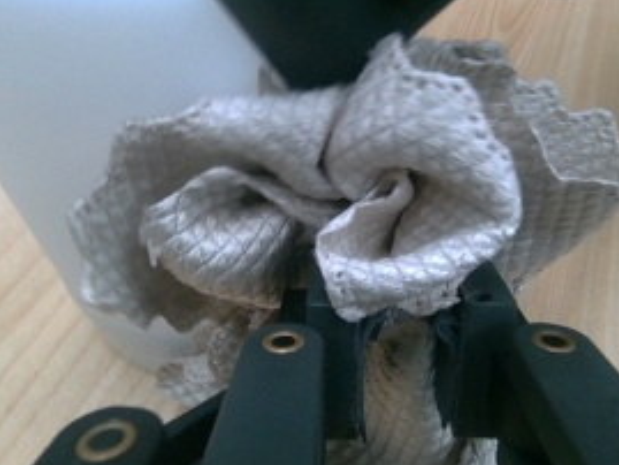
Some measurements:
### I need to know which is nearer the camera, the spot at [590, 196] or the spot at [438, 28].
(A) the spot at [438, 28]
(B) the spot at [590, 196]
B

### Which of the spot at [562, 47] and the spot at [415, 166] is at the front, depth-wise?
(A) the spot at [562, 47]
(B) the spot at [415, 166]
B

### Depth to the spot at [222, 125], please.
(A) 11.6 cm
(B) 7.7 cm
B

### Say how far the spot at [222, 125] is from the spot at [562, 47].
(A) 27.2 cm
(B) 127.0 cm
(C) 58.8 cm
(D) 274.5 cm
A

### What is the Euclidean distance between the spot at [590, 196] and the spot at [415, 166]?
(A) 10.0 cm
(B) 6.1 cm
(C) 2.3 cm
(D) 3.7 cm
D

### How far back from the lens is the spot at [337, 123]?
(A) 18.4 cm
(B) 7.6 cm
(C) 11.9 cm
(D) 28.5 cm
B

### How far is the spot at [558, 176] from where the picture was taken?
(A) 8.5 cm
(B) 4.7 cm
A

